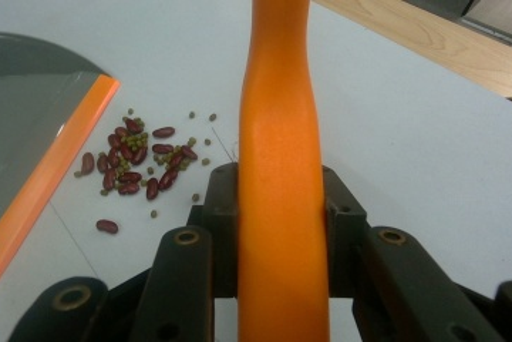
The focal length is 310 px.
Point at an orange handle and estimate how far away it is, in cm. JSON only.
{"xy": [283, 288], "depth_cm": 7.4}
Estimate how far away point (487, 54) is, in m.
0.30
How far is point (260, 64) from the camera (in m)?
0.10
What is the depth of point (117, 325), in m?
0.06
